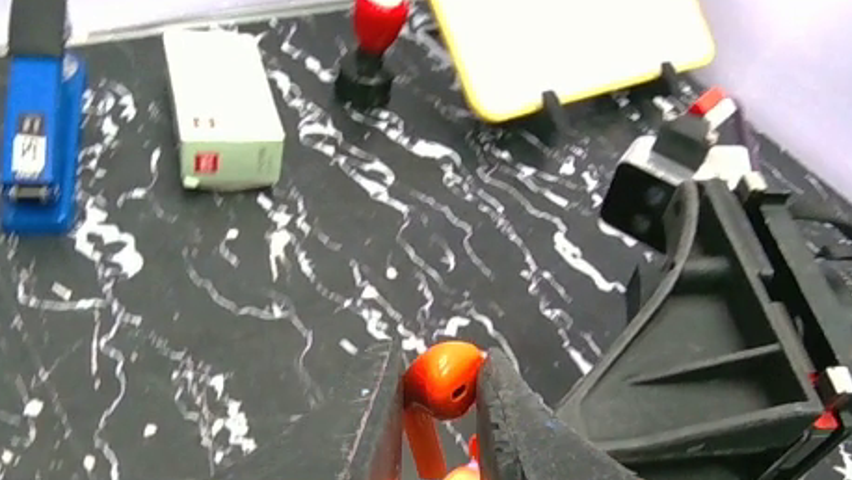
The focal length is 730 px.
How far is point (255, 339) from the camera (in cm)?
36.0
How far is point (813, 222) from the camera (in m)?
0.270
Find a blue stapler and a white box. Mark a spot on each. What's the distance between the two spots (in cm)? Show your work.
Blue stapler: pixel (45, 75), depth ≈ 37.9 cm
White box: pixel (224, 101), depth ≈ 41.7 cm
Gap across the image ≈ 8.3 cm
Depth gap = 41.7 - 37.9 = 3.8 cm
Straight-line distance = √(gap across the image² + depth gap²) = √(8.3² + 3.8²) = 9.1 cm
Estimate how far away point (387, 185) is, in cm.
46.4
